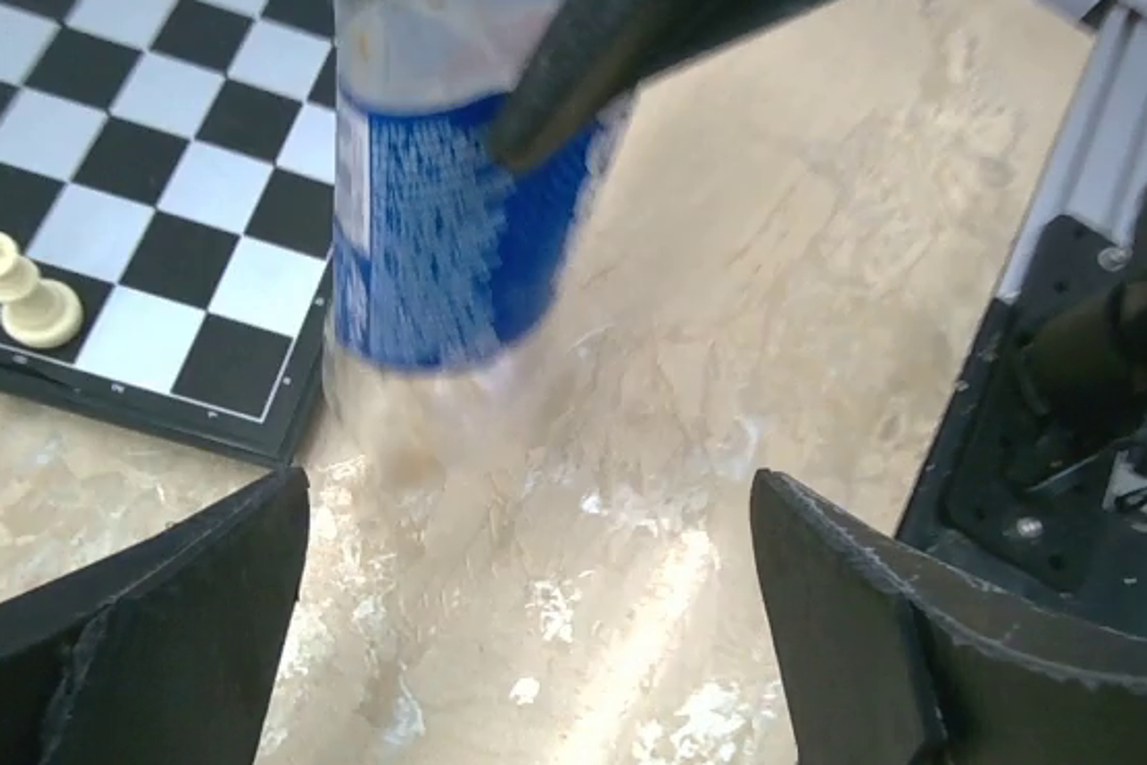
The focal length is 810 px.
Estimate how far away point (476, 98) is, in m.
0.129
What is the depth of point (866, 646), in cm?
9.2
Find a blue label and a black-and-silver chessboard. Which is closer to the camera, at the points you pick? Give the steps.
Blue label: at (449, 242), depth ~ 15.2 cm
Black-and-silver chessboard: at (114, 52), depth ~ 34.5 cm
Depths: 15.2 < 34.5
Answer: blue label
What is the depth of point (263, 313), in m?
0.318
